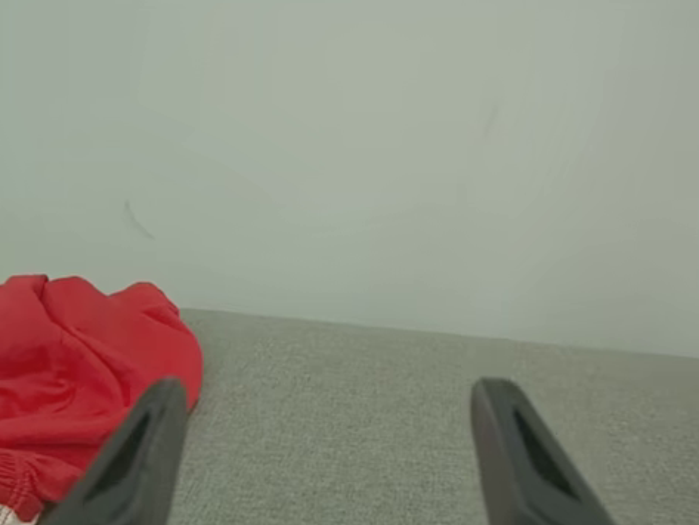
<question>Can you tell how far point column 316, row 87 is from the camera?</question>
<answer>About 64 centimeters</answer>
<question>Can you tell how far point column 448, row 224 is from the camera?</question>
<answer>About 65 centimeters</answer>
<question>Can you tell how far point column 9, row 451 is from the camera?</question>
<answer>About 27 centimeters</answer>
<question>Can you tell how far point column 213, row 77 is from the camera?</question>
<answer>About 64 centimeters</answer>
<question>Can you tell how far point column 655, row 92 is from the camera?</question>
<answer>About 61 centimeters</answer>
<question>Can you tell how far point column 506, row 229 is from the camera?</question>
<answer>About 65 centimeters</answer>
